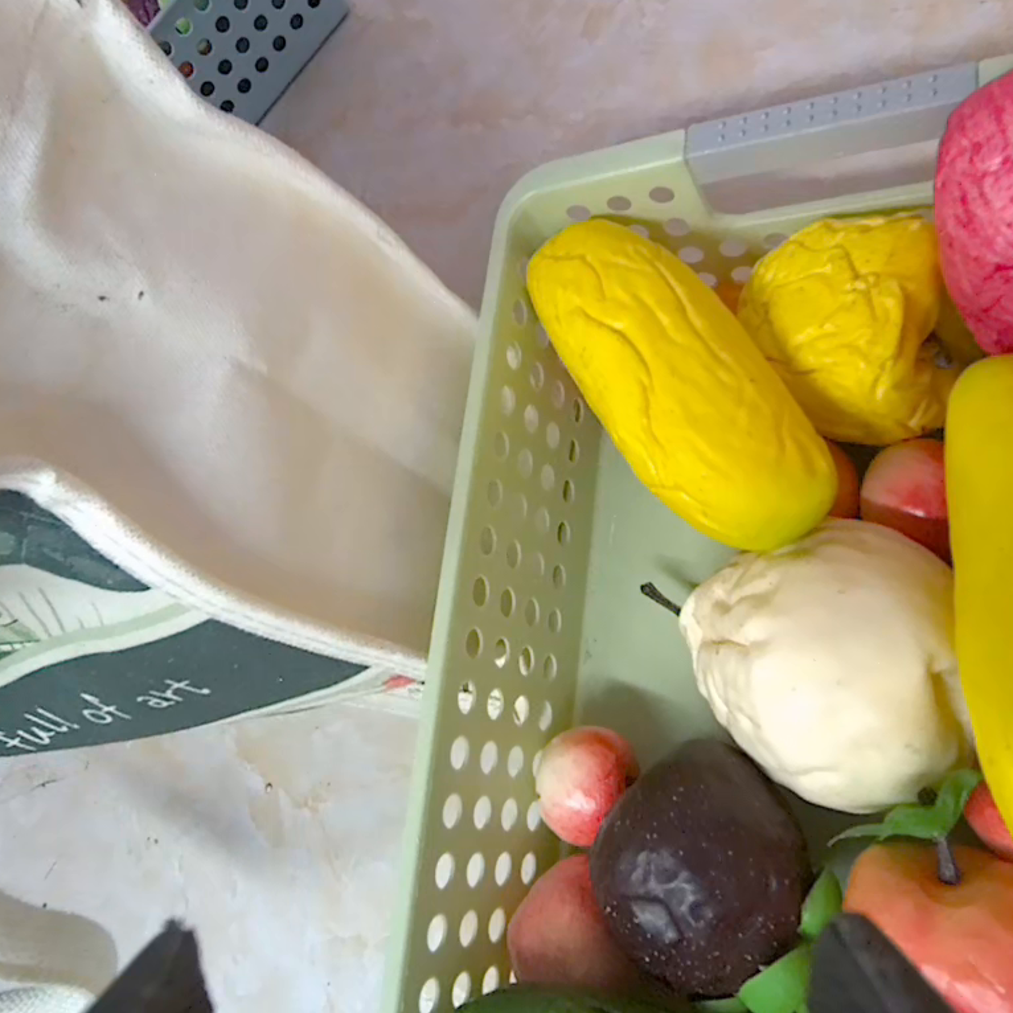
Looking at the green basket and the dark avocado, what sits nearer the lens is the dark avocado.
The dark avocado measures 55 millimeters across.
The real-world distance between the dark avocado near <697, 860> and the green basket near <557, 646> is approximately 96 millimeters.
